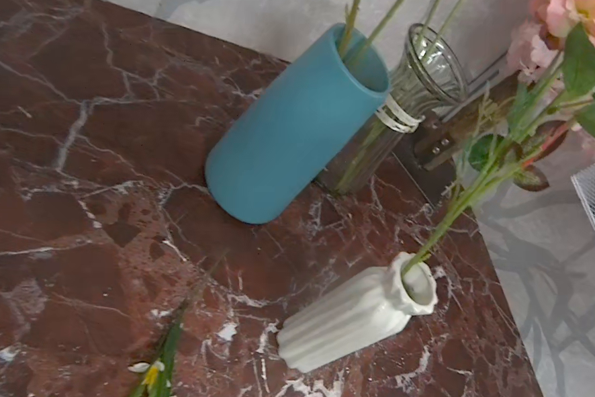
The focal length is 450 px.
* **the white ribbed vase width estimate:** 5.7 centimetres
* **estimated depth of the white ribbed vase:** 38.4 centimetres
